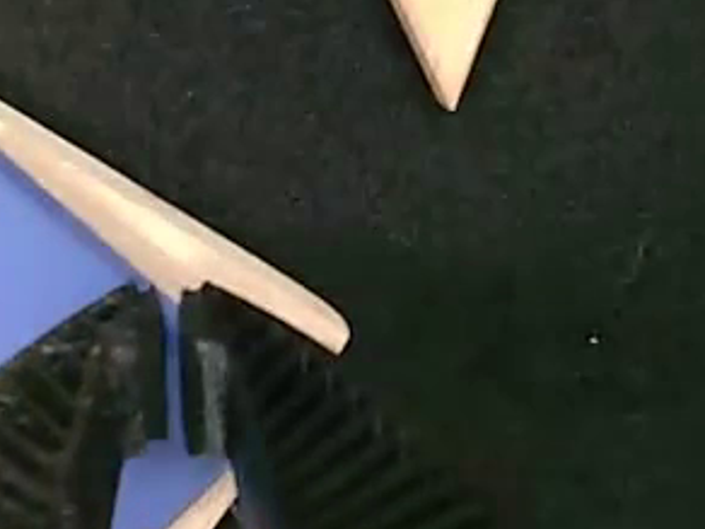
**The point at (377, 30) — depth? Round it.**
about 5 inches

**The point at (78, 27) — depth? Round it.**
about 5 inches

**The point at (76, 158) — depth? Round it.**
about 5 inches

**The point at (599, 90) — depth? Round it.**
about 5 inches

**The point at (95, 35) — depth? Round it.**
about 5 inches

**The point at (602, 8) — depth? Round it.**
about 5 inches

